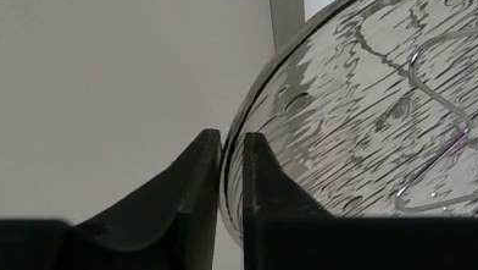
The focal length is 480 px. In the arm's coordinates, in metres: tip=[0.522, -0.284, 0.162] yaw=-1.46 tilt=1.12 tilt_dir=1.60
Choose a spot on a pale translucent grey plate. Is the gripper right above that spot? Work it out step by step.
Pale translucent grey plate: at (441, 84)
Where the gripper would land: (319, 108)
Error right in the picture: about 0.006 m
Error up in the picture: about -0.006 m, after correcting for the viewing angle (in raw pixels, the point is above the landing spot)
Picture right, in the arm's axes = (cos(yaw), sin(yaw)) = (cos(-1.46), sin(-1.46)) = (0.111, -0.994)
Picture up, in the arm's axes = (-sin(yaw), cos(yaw)) = (0.994, 0.111)
Move = error right * picture right + error up * picture up = 0.006 * (0.111, -0.994) + (-0.006) * (0.994, 0.111) = (-0.005, -0.007) m
Goal = tip + move = (0.522, -0.284) + (-0.005, -0.007) = (0.517, -0.291) m
Length of the move = sqrt((-0.005)^2 + (-0.007)^2) = 0.009 m
Lined up (within 0.02 m)? 0.009 < 0.02, so yes
